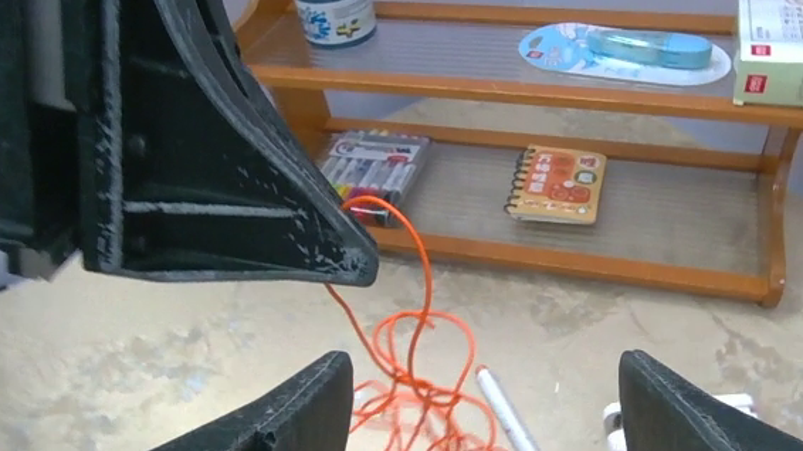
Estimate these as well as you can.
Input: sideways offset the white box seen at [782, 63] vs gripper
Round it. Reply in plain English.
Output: The left/right gap between the gripper fingers and the white box seen at [782, 63] measures 8in right.
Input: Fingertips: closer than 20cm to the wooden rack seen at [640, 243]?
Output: No.
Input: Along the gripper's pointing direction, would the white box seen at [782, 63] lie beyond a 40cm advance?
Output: No.
